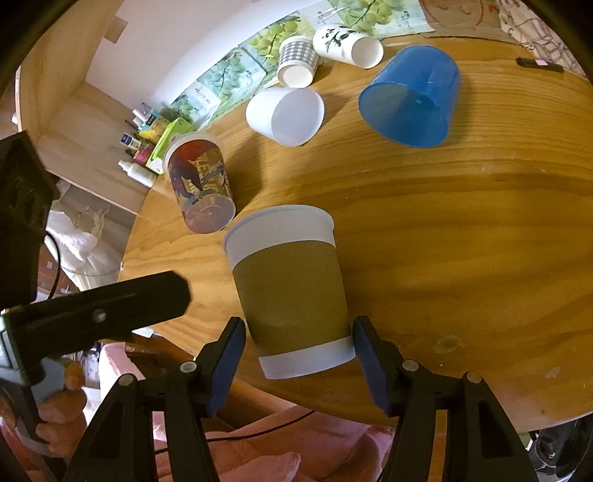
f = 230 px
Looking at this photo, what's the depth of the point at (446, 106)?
10.3cm
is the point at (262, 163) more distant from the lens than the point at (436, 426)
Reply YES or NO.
YES
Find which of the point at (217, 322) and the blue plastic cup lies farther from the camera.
the point at (217, 322)
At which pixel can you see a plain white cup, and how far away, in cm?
(285, 115), 18.5cm
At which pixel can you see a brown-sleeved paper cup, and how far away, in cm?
(289, 292), 10.4cm
